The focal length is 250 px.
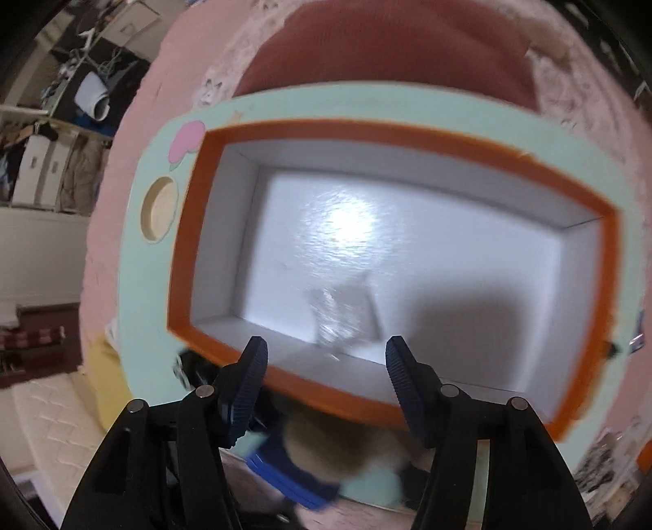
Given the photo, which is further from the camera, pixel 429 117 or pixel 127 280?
pixel 127 280

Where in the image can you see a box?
[587, 204]

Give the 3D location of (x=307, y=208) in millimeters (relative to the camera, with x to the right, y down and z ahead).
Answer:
(-10, -54, 200)

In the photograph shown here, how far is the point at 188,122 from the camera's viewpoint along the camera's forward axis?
24.1cm

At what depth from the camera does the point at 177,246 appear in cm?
15.9

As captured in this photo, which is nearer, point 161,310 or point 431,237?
point 431,237

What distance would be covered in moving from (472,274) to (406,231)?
0.060 m

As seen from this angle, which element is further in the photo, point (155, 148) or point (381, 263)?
point (155, 148)

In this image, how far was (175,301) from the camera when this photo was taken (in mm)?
166

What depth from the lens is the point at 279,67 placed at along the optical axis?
20.4cm

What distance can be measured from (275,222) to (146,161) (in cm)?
25.1

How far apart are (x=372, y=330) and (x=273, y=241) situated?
109 millimetres

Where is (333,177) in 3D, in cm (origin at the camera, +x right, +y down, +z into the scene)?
(1.1, -7.9, 19.2)

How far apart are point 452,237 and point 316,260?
0.348 ft

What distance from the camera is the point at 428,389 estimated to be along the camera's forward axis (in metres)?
0.079

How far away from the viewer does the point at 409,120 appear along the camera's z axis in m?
0.168

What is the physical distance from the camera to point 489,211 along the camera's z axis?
153 millimetres

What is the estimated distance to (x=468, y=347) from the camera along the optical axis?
15.8 centimetres
